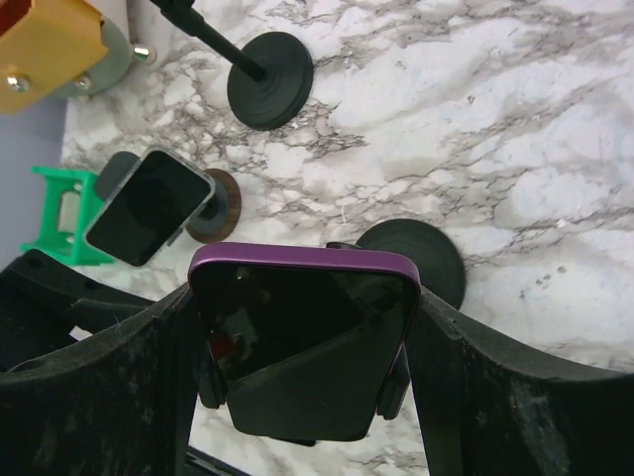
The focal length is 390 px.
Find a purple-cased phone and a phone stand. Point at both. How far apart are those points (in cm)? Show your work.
Purple-cased phone: at (243, 253), depth ≈ 11.1 cm
Phone stand: at (271, 73), depth ≈ 42.9 cm
Gap across the image ≈ 19.1 cm
Depth gap = 42.9 − 11.1 = 31.8 cm
Total distance = √(gap across the image² + depth gap²) = √(19.1² + 31.8²) = 37.1 cm
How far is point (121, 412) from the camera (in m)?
0.08
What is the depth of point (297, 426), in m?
0.17
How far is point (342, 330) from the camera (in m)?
0.13
